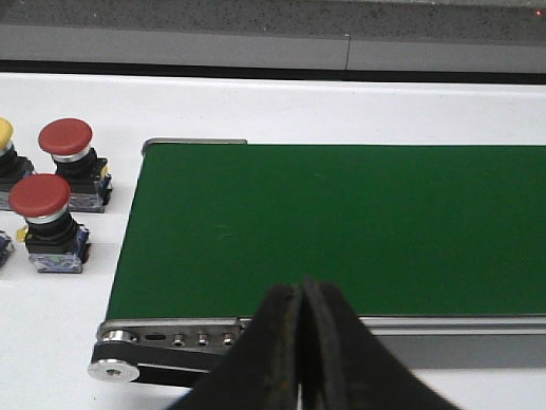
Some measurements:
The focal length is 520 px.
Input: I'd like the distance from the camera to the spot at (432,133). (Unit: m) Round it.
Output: 0.52
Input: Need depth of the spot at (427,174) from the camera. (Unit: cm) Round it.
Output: 39
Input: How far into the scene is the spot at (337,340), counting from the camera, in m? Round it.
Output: 0.08
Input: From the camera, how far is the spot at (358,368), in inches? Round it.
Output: 3
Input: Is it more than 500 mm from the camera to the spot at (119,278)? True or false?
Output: false
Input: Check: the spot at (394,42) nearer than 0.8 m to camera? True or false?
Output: true
